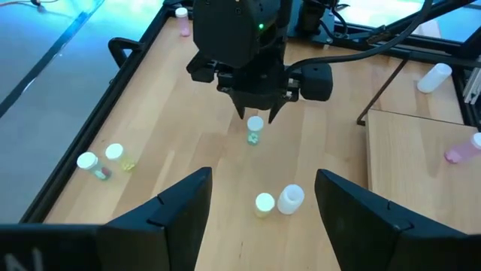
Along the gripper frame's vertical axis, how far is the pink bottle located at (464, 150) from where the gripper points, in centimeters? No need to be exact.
9 down
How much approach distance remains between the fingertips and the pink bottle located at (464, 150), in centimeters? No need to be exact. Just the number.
26
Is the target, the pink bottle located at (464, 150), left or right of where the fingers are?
right
